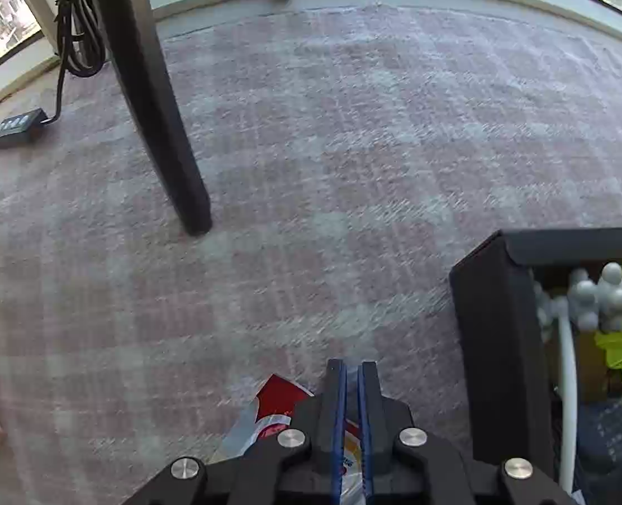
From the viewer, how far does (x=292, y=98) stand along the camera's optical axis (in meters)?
0.16

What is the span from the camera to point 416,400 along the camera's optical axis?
4.55 inches

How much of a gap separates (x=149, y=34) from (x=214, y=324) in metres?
0.11

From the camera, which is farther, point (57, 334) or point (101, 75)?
point (101, 75)

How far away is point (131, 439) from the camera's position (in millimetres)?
121

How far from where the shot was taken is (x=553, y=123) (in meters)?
0.15

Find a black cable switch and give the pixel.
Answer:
(17, 129)

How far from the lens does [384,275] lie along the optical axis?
0.13m

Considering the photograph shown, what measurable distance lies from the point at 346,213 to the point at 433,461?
0.329ft

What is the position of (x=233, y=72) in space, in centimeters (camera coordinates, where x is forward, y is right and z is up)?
(17.3, -4.6, 10.2)

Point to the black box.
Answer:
[493, 334]

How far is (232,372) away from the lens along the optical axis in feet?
0.41

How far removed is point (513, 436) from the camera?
78 millimetres

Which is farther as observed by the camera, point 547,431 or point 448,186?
point 448,186

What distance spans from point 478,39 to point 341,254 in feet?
0.55

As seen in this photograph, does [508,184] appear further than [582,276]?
Yes

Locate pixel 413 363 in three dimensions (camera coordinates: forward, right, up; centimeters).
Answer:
(12.0, 3.8, -4.1)

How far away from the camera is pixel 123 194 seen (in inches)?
6.20
